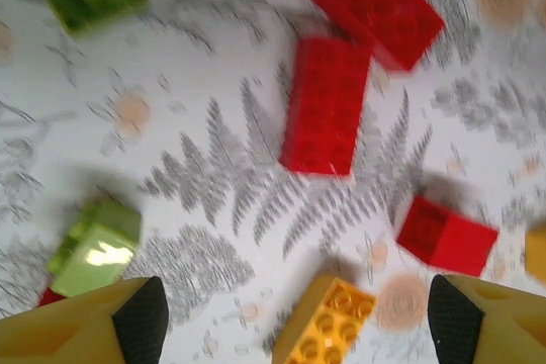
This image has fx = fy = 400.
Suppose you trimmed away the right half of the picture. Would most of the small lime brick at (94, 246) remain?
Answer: yes
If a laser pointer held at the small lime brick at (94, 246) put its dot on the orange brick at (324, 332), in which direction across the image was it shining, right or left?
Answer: right
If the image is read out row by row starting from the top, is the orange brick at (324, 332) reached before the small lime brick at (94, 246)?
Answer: no
